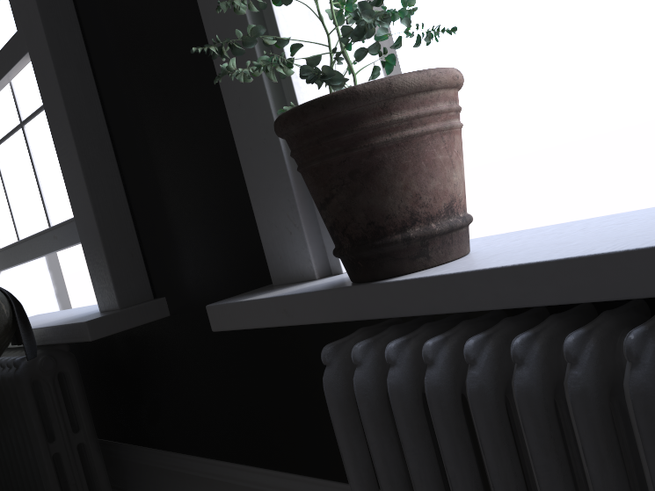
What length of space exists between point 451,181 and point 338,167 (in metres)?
0.21

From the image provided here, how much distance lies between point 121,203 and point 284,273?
105cm

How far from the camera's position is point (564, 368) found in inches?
44.4

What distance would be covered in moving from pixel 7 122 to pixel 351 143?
8.20 ft

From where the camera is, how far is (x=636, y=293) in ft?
3.38

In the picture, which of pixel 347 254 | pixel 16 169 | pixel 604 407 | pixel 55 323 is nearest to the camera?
pixel 604 407

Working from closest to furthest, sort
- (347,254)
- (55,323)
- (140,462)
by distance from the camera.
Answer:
(347,254) → (55,323) → (140,462)

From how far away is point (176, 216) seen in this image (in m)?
2.50

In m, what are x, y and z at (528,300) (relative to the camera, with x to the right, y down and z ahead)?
(0.30, 0.08, 1.16)

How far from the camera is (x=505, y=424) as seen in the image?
117 cm

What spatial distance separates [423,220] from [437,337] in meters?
0.23

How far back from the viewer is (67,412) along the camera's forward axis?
10.4 ft

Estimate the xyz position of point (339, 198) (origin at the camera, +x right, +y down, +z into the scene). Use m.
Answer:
(0.02, -0.08, 1.41)

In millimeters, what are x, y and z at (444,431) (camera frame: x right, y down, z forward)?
(183, 293, 1231)

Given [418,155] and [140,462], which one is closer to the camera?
[418,155]

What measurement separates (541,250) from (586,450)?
34cm

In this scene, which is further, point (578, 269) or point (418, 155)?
point (418, 155)

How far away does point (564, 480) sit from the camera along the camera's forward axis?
110 cm

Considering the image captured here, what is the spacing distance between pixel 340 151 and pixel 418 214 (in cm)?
18

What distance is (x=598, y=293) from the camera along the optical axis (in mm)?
1071

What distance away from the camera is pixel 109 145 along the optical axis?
2707 mm

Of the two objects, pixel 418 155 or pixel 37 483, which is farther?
pixel 37 483

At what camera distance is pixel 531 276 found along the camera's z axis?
1148 mm
